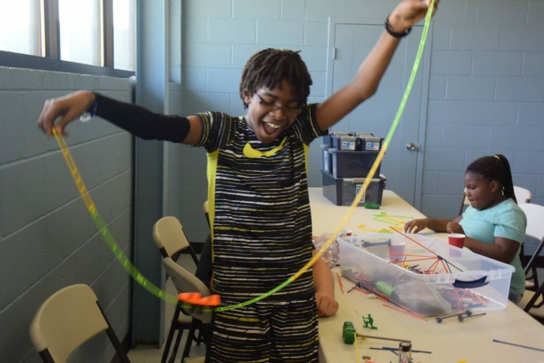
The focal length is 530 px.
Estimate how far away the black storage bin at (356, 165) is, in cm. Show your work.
Endpoints: (329, 153), (377, 156)
Real size ≈ 29.6 cm
Size in pixels = sqrt((377 - 329)^2 + (156 - 153)^2) = 48 px
Distance = focal length * real size / size in pixels = 530 * 29.6 / 48 = 326.8 cm
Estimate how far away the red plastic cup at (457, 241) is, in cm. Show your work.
Endpoints: (447, 237), (465, 237)
Real size ≈ 7.3 cm
Size in pixels = 465 - 447 = 18 px
Distance = focal length * real size / size in pixels = 530 * 7.3 / 18 = 214.9 cm
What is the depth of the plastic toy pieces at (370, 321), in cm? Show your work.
Endpoints: (369, 313), (369, 329)
Real size ≈ 4.4 cm
Size in pixels = 329 - 313 = 16 px
Distance = focal length * real size / size in pixels = 530 * 4.4 / 16 = 145.8 cm
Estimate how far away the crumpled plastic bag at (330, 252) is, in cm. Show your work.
Endpoints: (322, 234), (338, 266)
Real size ≈ 13.9 cm
Size in pixels = sqrt((338 - 322)^2 + (266 - 234)^2) = 36 px
Distance = focal length * real size / size in pixels = 530 * 13.9 / 36 = 204.6 cm
